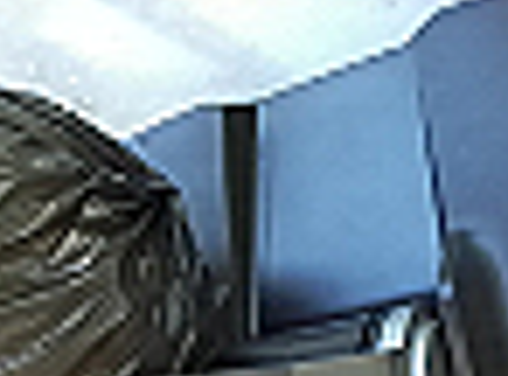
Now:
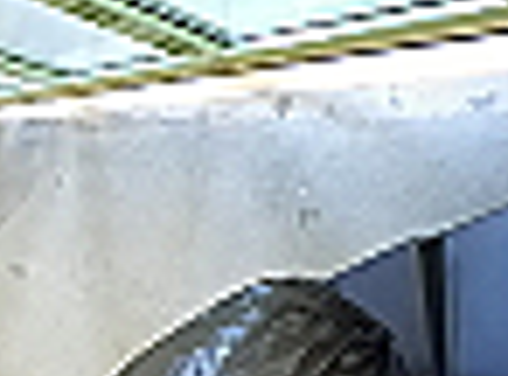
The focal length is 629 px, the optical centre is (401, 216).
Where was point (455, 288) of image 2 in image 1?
[267, 171]
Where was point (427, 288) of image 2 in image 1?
[228, 171]
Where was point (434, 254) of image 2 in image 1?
[243, 125]
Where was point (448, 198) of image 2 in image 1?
[264, 91]
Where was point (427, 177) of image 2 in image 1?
[239, 65]
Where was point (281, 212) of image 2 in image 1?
hidden
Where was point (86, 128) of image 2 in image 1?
out of view
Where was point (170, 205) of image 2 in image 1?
out of view
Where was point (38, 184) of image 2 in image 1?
out of view
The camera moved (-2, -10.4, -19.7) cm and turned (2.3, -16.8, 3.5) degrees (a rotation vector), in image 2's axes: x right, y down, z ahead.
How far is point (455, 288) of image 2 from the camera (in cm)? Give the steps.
Match in image 1: (267, 171)
Lens distortion: small
Without the rotation = (267, 171) rotated by (-2.3, 16.8, -3.5) degrees = (452, 200)
Parallax in y = 200 - 288 = -88 px
Pixels from centre = 200 - 216 = -16 px
Depth = (focal length * move down - pixels from centre * move ahead) / parallax = (629 * (-10.4) - (-16) * (-19.7)) / (-88) = (-6541.6 - 315.2) / (-88) = -6856.8 / (-88) = 77.9 cm
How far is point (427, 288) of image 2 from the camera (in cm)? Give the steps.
Match in image 1: (228, 171)
Lens distortion: small
Without the rotation = (228, 171) rotated by (-2.3, 16.8, -3.5) degrees = (415, 202)
Parallax in y = 202 - 288 = -86 px
Pixels from centre = 202 - 216 = -14 px
Depth = (focal length * move down - pixels from centre * move ahead) / parallax = (629 * (-10.4) - (-14) * (-19.7)) / (-86) = (-6541.6 - 275.8) / (-86) = -6817.4 / (-86) = 79.3 cm
